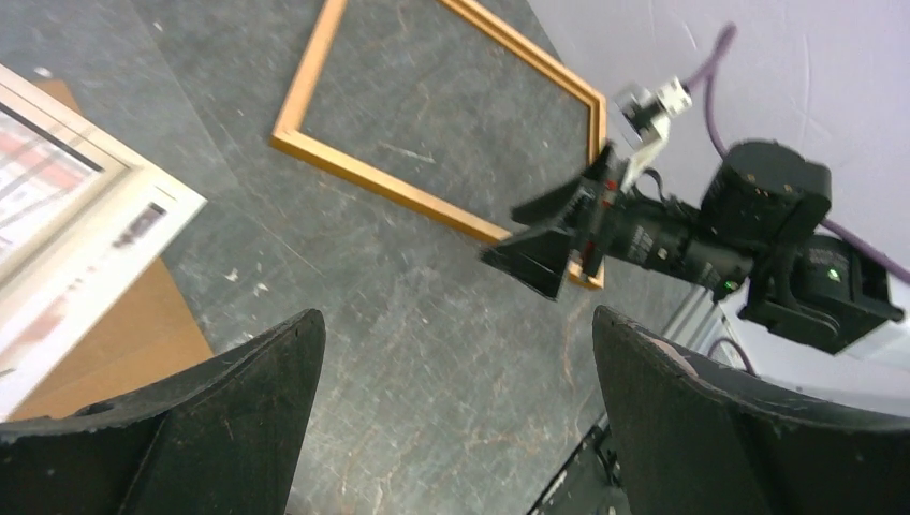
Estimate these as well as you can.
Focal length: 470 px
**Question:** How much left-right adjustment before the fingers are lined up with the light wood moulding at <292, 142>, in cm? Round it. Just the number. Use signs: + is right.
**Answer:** -15

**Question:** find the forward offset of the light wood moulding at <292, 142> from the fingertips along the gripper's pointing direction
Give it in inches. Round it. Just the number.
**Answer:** 11

